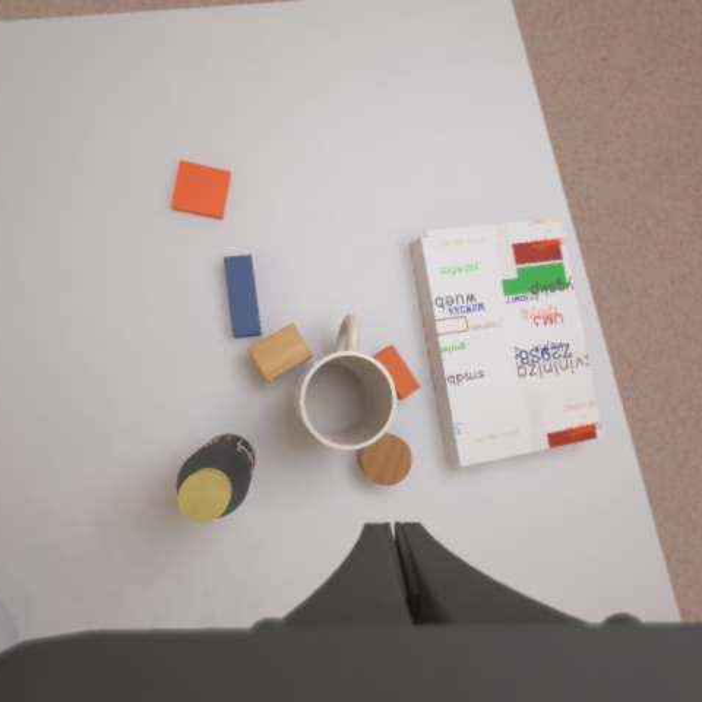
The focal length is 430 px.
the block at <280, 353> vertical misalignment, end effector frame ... up 14mm
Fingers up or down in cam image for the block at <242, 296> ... up
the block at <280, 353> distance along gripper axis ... 287mm
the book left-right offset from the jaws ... right 144mm
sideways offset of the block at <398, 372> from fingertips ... right 41mm
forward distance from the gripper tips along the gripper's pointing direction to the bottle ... 169mm
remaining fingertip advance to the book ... 326mm
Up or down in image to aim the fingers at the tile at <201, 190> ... up
